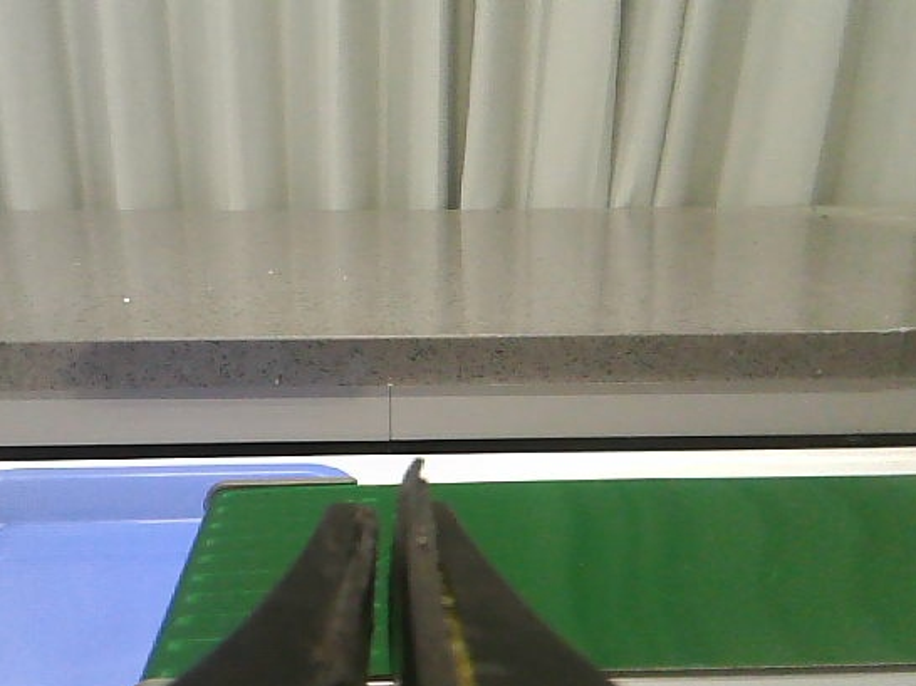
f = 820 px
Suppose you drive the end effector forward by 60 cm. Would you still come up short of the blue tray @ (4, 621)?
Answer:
No.
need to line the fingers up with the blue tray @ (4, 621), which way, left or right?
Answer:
Left.
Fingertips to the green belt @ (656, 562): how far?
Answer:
Roughly 28.3 cm.
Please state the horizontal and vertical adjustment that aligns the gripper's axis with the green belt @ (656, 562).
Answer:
Right by 12.1 cm, then down by 13.7 cm.
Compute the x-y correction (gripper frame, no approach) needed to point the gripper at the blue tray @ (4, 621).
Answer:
Left by 19.9 cm, then down by 20.7 cm.
